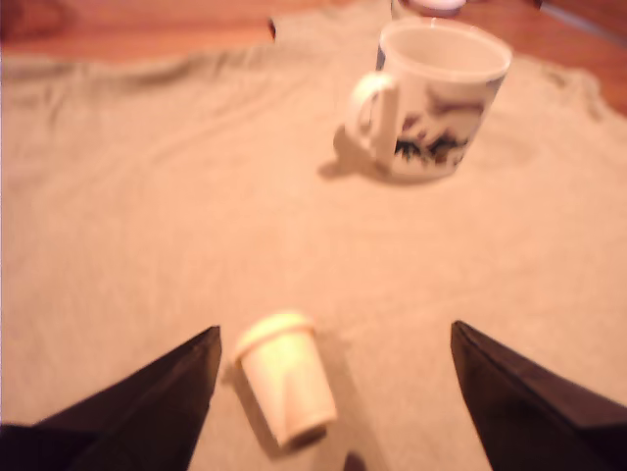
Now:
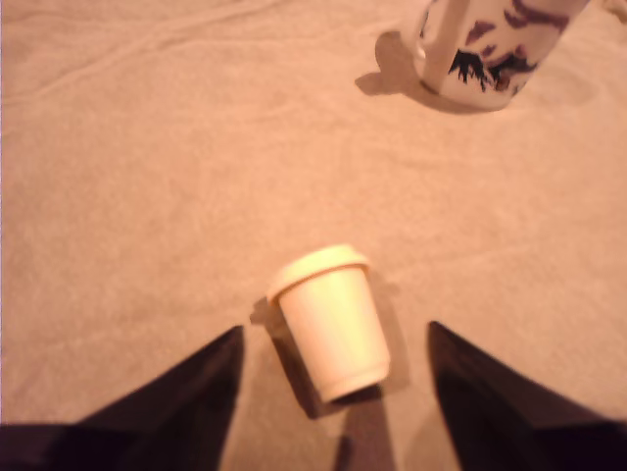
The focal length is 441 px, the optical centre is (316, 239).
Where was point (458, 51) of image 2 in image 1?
[397, 139]
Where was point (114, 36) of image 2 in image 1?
[114, 159]
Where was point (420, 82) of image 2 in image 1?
[374, 164]
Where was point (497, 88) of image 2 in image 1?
[437, 162]
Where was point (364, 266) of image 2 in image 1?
[311, 328]
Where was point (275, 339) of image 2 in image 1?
[242, 396]
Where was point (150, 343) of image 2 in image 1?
hidden
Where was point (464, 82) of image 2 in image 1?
[407, 162]
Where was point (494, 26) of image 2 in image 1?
[420, 118]
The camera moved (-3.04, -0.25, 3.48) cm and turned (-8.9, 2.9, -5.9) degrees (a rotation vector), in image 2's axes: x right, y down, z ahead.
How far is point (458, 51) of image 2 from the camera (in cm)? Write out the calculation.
In image 1: (397, 139)
Lens distortion: small
With the camera's turn undone = (397, 139) rotated by (8.9, -2.9, 5.9) degrees = (391, 73)
Parallax in x = 391 − 458 = -67 px
Pixels from centre = 391 − 316 = 75 px
Depth = (focal length × move right − pixels from centre × move ahead) ÷ parallax = (441 × (-3.04) − 75 × 3.48) ÷ (-67) = (-1340.64 − 261) ÷ (-67) = -1601.64 ÷ (-67) = 23.9 cm
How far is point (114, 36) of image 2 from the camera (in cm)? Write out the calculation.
In image 1: (114, 159)
Lens distortion: small
With the camera's turn undone = (114, 159) rotated by (8.9, -2.9, 5.9) degrees = (90, 59)
Parallax in x = 90 − 114 = -24 px
Pixels from centre = 90 − 316 = -226 px
Depth = (focal length × move right − pixels from centre × move ahead) ÷ parallax = (441 × (-3.04) − (-226) × 3.48) ÷ (-24) = (-1340.64 − (-786.48)) ÷ (-24) = -554.16 ÷ (-24) = 23.1 cm
